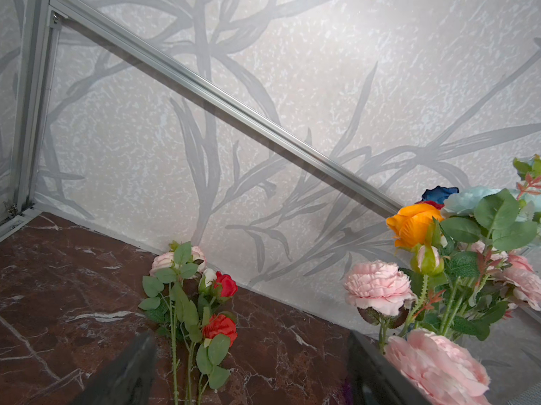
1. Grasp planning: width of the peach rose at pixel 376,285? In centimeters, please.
4.9 cm
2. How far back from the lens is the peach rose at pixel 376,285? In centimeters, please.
25.3 cm
